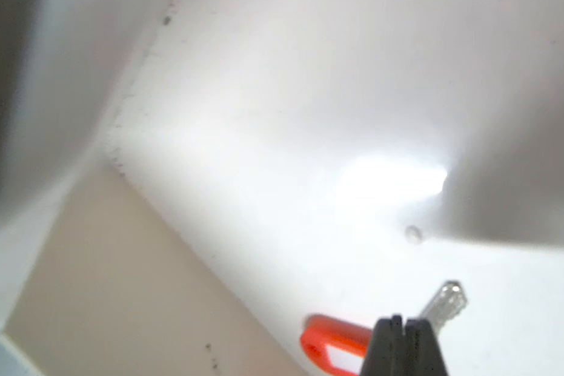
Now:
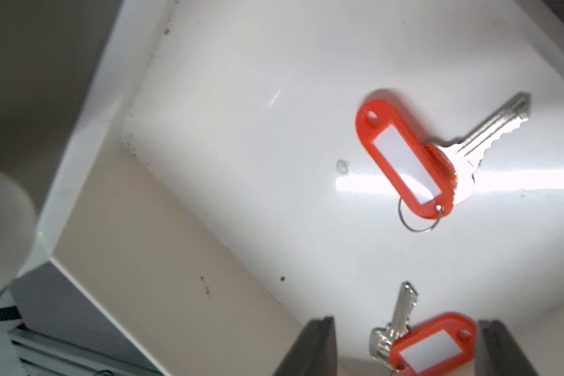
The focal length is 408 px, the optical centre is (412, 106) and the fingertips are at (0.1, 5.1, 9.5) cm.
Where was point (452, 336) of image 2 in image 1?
out of view
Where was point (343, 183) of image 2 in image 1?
[413, 254]
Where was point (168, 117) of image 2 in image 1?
[169, 136]
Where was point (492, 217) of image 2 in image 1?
out of view
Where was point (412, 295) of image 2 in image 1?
out of view
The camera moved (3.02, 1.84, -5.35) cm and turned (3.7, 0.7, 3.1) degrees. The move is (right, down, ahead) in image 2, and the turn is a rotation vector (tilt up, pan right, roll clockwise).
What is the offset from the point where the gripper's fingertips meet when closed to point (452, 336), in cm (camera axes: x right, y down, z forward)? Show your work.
Match in image 1: out of view, so can't triangulate
Depth ≈ 17.9 cm
Right of the camera ≈ 1.8 cm
Down from the camera ≈ 9.5 cm
Offset = (right, down, depth) − fingertips = (1.8, 9.5, 17.9) − (0.1, 5.1, 9.5) = (1.7, 4.4, 8.4) cm
Between the fingers? no
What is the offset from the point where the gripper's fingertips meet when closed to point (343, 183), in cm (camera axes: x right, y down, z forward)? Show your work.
Match in image 1: (413, 254)
Lens distortion: small
With the camera's turn undone = (413, 254) rotated by (-3.7, -0.7, -3.1) degrees = (417, 284)
Parallax in y = 284 − 183 = 101 px
Pixels from centre = 284 − 106 = 178 px
Depth = (focal length × move down − pixels from centre × move ahead) / parallax = (408 × 1.84 − 178 × (-5.35)) / 101 = (750.72 − (-952.3)) / 101 = 1703.02 / 101 = 16.9 cm
Right of the camera ≈ -2.9 cm
Down from the camera ≈ 3.0 cm
Offset = (right, down, depth) − fingertips = (-2.9, 3.0, 16.9) − (0.1, 5.1, 9.5) = (-3.0, -2.1, 7.4) cm
Between the fingers? no
